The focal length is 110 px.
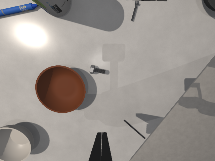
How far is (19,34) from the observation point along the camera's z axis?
20.7 cm

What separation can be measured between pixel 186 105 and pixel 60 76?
1317 mm

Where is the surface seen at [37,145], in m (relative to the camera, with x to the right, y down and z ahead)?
(-0.173, 0.161, 0.260)

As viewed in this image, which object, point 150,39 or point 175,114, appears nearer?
point 150,39

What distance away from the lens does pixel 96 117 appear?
0.247 m

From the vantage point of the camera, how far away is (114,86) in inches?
9.15

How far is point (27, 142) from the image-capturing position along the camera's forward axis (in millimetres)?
252

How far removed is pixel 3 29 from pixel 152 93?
1.083ft

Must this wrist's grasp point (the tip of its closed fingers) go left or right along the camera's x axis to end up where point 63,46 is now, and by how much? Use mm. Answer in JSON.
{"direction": "left", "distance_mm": 82}

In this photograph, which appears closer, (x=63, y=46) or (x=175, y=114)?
(x=63, y=46)

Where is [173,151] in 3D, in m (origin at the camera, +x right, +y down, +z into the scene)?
(0.778, 0.837, 1.238)

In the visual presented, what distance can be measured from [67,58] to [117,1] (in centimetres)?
14.5

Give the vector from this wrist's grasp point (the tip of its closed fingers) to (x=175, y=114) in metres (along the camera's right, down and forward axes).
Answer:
(0.737, 0.301, 0.999)

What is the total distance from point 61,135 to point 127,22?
294 mm

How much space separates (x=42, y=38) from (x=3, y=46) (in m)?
0.079

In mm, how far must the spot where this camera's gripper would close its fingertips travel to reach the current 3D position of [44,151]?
222

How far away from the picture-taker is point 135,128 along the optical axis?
255 millimetres

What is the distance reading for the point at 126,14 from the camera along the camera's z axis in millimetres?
203

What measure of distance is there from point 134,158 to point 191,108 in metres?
0.860

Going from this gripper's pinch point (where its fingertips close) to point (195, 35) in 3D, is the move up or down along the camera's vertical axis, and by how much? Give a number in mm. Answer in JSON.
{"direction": "up", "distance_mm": 161}

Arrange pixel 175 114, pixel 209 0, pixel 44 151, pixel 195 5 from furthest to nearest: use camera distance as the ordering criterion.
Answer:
pixel 175 114
pixel 44 151
pixel 195 5
pixel 209 0

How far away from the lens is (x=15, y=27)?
0.668 ft

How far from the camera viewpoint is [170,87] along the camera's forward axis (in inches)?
9.28

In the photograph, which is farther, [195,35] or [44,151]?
[44,151]

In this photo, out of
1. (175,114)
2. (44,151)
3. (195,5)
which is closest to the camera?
(195,5)

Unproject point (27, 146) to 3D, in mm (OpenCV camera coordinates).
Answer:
(-190, 156, 250)

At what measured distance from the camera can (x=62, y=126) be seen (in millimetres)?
250
